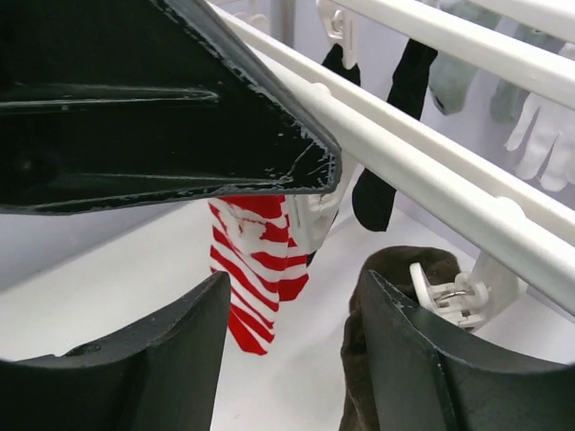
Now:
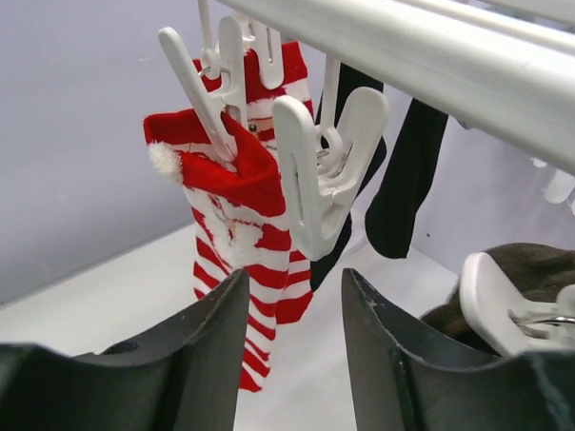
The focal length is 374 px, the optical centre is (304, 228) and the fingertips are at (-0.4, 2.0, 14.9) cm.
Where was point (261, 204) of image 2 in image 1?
[263, 210]
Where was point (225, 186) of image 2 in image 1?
[235, 196]
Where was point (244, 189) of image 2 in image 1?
[250, 199]
